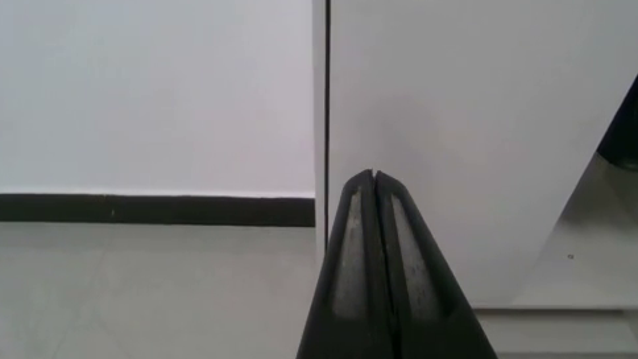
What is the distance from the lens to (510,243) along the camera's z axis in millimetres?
439

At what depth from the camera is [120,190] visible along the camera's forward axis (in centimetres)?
76.2

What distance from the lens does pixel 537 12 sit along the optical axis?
28.1 centimetres

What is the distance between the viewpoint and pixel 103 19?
1.864 feet

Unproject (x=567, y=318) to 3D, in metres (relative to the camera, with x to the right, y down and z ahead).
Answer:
(0.384, 0.215, 0.639)

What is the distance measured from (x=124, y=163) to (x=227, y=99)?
0.22 m

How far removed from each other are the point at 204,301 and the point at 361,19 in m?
0.55

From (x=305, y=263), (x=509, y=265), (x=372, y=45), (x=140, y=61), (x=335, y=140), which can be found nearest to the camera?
(x=372, y=45)

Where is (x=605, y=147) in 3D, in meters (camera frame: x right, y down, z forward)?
(0.285, -0.032, 0.419)

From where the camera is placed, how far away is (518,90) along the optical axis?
31.9 cm

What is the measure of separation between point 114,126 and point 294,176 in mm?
286

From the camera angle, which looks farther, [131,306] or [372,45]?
[131,306]

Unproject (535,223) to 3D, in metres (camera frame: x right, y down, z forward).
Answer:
(0.216, 0.044, 0.421)

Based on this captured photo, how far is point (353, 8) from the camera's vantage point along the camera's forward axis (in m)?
0.28

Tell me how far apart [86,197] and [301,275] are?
0.40 meters

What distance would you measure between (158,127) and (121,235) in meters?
0.24

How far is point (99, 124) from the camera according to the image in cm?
67.6

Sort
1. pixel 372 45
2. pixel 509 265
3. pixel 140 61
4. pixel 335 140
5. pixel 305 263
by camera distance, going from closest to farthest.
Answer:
pixel 372 45 → pixel 335 140 → pixel 509 265 → pixel 140 61 → pixel 305 263

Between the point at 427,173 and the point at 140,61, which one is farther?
the point at 140,61

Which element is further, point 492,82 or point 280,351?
point 280,351

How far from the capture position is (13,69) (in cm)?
62.0

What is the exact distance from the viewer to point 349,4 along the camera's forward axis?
277mm

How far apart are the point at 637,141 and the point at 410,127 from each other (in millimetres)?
261
